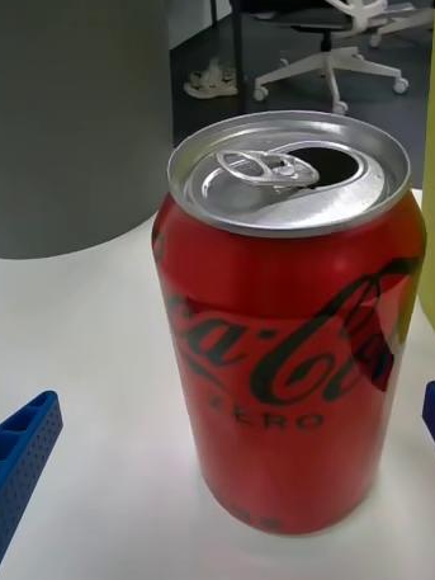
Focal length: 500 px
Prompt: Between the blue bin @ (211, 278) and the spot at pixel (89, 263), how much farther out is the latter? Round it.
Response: no blue bin in this image

Prompt: Depth reading at the spot at pixel (175, 274)? Round it.
Response: around 4 inches

Prompt: camera to the can @ (288, 322) distance pls
Round it.
Response: around 4 inches

